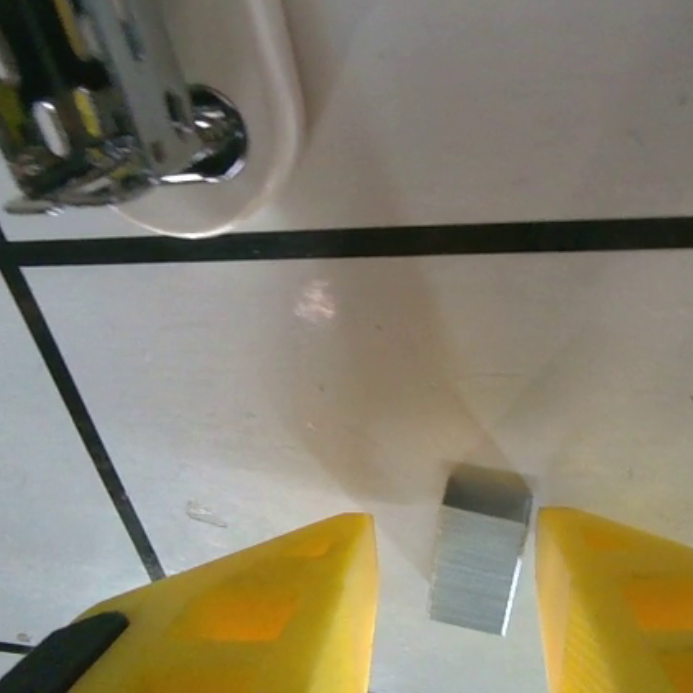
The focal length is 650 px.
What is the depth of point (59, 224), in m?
0.087
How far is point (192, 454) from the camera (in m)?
0.105
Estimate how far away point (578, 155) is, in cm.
6.9
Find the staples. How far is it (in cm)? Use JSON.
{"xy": [481, 549], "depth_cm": 9.5}
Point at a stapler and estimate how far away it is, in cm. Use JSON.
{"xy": [161, 69], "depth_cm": 5.8}
